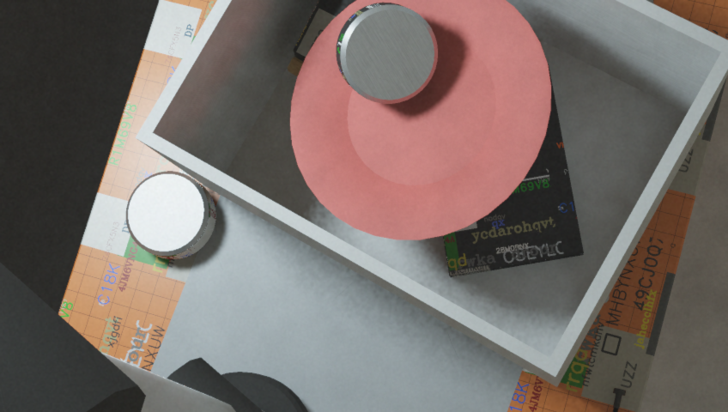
Prompt: Checking: how far is the plate at pixel 430,134 from my camera right now?
Response: 1.12 meters

Prompt: Which is more close to camera, the spot at pixel 74,112 or the spot at pixel 500,215?
Response: the spot at pixel 500,215

Prompt: How far into the scene is the can at pixel 386,52, counting from the camera?
Response: 1.09 meters

